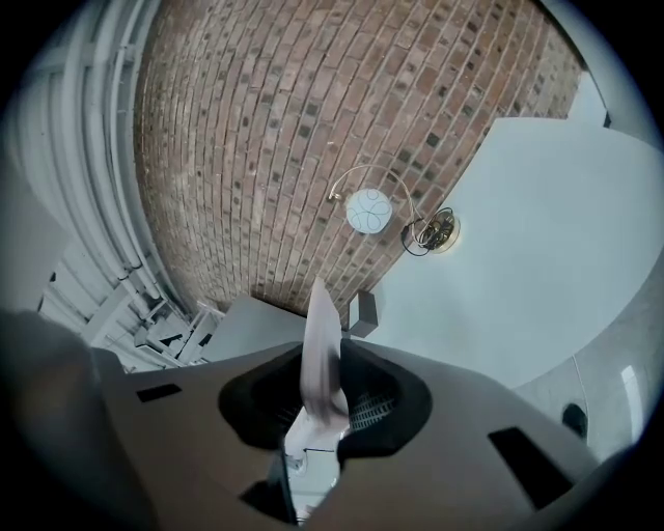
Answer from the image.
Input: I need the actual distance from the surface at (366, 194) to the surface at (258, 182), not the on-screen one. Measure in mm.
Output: about 462 mm
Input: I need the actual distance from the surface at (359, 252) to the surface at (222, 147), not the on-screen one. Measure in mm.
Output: about 771 mm
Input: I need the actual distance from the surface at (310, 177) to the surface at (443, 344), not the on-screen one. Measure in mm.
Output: about 680 mm
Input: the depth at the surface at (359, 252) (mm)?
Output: about 732 mm
